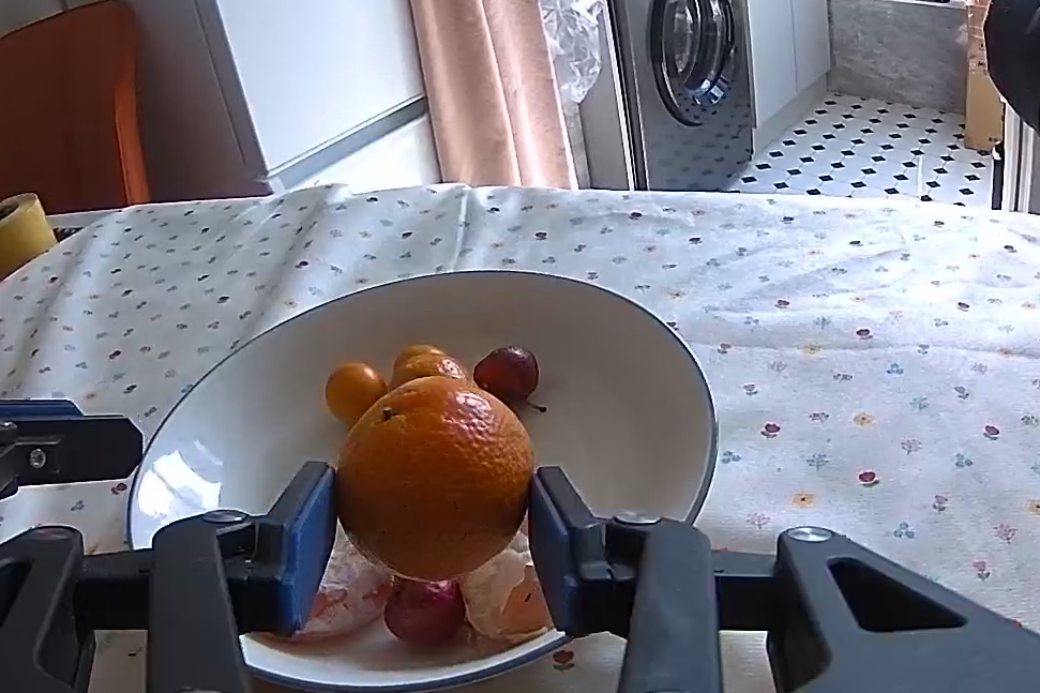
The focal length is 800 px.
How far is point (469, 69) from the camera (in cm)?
126.0
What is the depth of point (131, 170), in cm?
107.6
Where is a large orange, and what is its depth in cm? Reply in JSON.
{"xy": [434, 469], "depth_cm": 12.3}
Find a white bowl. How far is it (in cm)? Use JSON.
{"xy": [630, 421], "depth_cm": 27.9}
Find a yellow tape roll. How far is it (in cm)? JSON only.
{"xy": [12, 232], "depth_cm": 56.8}
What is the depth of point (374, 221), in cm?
50.4
